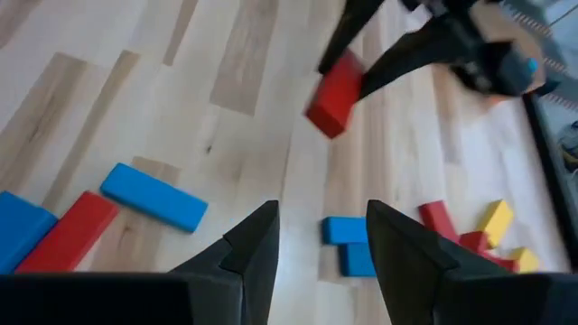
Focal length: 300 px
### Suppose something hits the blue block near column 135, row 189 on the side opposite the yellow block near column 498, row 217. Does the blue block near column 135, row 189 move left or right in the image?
right

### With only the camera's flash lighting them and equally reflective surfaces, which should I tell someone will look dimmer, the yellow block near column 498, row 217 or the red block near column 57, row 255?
the yellow block

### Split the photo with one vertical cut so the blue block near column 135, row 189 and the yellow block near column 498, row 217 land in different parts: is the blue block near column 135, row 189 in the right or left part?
left

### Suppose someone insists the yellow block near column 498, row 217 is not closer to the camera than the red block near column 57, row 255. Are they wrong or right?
right

